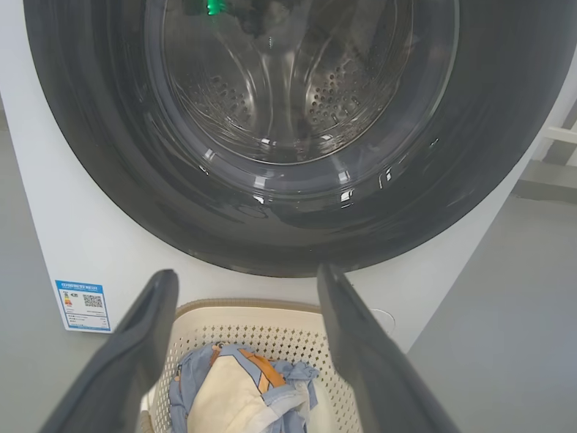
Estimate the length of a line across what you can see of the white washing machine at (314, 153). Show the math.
Real span ≈ 52.2 cm
Edges: (16, 153), (528, 153)
Span in pixels = 528 - 16 = 512 px
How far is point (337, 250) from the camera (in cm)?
41.9
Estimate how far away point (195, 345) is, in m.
0.520
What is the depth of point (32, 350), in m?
0.536
